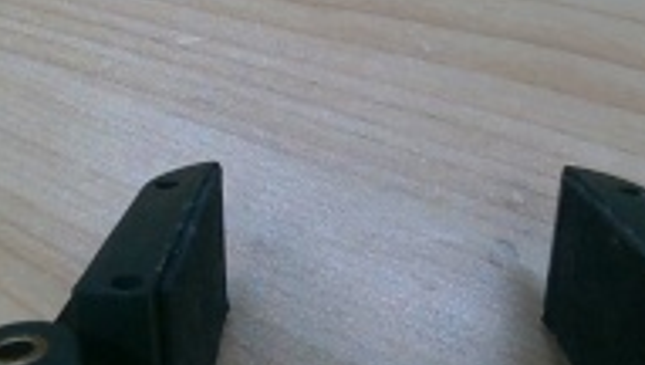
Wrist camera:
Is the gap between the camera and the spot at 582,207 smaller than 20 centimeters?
yes

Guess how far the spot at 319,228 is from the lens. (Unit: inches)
4.7 inches

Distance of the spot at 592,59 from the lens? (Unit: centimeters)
13.6 centimeters

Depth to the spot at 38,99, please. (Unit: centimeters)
13.1 centimeters

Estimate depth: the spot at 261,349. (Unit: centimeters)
10.8 centimeters

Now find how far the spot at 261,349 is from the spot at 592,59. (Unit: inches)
3.2 inches

